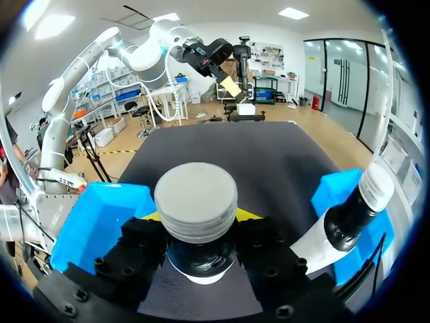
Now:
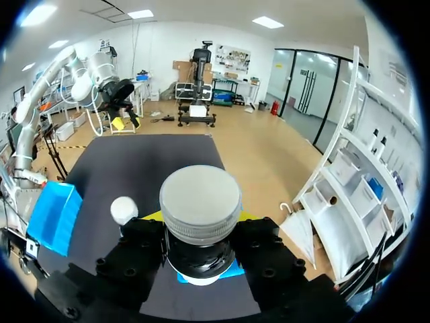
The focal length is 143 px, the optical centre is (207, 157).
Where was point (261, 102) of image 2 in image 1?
[301, 97]
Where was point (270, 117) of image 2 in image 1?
[312, 112]
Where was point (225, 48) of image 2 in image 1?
[257, 44]
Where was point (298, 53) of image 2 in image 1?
[327, 43]
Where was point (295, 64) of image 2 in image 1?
[327, 55]
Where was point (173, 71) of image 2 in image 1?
hidden
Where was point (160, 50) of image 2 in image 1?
hidden
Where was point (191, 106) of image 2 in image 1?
[238, 105]
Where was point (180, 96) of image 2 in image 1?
[223, 96]
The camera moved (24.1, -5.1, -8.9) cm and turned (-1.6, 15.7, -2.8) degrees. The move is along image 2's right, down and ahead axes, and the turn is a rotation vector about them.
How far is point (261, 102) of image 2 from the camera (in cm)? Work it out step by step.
Match in image 1: (301, 97)
Lens distortion: too large to triangulate
Depth ≈ 392.8 cm
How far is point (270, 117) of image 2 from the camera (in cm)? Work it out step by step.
Match in image 1: (312, 112)
Lens distortion: too large to triangulate
Depth ≈ 359.3 cm
